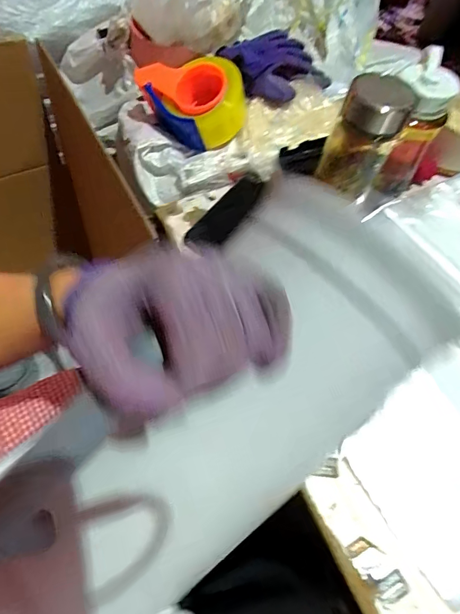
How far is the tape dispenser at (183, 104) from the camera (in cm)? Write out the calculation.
Edge pixels: (134, 82), (243, 82)
Actual size ≈ 16.8 cm
Apparent size = 243 - 134 = 109 px
Focal length ≈ 410 px
Depth = focal length × actual size / apparent size = 410 × 16.8 / 109 = 63.2 cm
